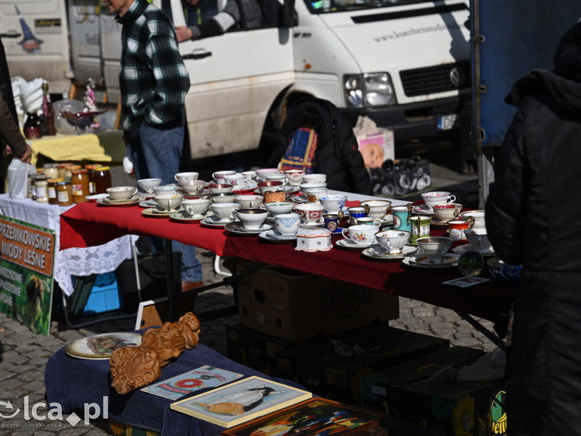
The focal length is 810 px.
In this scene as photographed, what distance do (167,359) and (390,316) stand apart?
49.8 inches

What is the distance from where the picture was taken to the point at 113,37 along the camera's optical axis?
11436 mm

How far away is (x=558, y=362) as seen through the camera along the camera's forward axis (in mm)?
2341

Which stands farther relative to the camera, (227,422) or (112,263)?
(112,263)

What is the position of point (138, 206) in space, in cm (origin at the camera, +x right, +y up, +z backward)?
(-84, 6, -449)

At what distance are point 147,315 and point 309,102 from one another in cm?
225

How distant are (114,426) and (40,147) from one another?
3.47 metres

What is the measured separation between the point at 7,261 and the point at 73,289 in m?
0.68

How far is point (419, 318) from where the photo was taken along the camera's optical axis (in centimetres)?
554

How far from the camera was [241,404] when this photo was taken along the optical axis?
3.29 metres

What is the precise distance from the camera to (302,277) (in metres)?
4.16

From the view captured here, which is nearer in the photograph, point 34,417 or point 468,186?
point 34,417

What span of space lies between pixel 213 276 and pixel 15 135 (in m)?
1.89

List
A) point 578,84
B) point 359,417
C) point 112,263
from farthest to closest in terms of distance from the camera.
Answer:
point 112,263, point 359,417, point 578,84

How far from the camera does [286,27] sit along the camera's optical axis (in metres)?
9.05

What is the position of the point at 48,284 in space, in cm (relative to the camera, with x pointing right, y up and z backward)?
(-162, -44, -549)

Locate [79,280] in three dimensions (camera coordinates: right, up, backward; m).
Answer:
(-1.50, -0.44, -5.80)

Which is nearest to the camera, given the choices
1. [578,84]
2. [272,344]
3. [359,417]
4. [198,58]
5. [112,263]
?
[578,84]

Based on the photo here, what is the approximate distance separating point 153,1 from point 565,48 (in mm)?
6861

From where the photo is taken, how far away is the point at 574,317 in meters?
2.32

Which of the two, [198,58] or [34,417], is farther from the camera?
[198,58]

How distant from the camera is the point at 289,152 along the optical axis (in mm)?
6372

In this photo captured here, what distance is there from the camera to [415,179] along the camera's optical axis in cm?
914
